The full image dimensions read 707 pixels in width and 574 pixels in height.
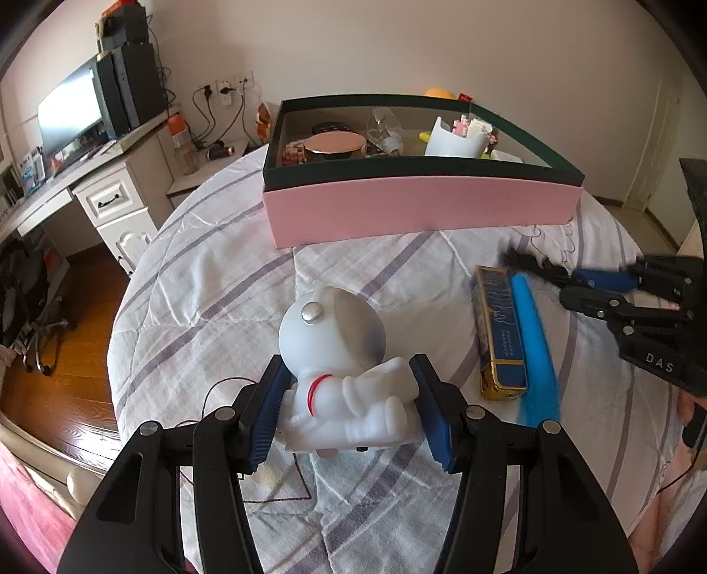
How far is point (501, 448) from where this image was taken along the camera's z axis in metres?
0.056

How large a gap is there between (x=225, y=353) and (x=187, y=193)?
100.3 centimetres

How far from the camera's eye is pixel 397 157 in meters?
0.149

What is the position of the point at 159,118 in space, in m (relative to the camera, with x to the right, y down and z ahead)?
(-0.735, -0.673, 0.717)

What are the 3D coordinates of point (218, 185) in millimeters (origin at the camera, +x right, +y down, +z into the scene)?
(-134, -110, 247)

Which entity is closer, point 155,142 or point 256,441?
point 256,441

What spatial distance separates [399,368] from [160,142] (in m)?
1.152

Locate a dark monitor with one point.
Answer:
[70,115]

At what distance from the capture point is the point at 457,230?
0.192 metres

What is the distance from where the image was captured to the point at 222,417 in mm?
71

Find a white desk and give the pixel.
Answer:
(66, 186)

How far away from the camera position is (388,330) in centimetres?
13.9

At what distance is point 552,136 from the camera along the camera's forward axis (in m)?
1.208

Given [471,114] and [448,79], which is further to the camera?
[448,79]

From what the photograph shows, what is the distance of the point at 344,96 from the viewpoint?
0.291m

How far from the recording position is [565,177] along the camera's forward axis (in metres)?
0.164

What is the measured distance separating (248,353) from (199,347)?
3.0 centimetres

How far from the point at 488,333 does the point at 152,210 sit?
1037 millimetres

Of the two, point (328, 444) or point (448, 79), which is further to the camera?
point (448, 79)
